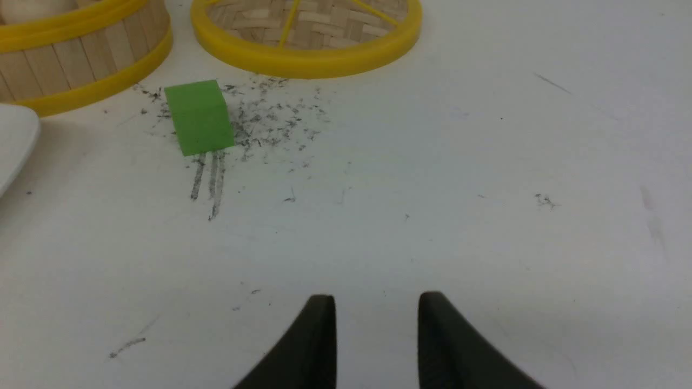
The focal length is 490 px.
(1) Suppose you trimmed away the left half of the picture. Would most of the steamer basket near (78, 55) remain?
Options: no | yes
Solution: no
(2) If the camera were level and pointing due north, would the plate near (20, 125) be toward the east or west?
Options: east | west
Solution: west
(3) Should a planner that only sees the right half of the picture be able to grasp the plate near (20, 125)?
Options: yes | no
Solution: no
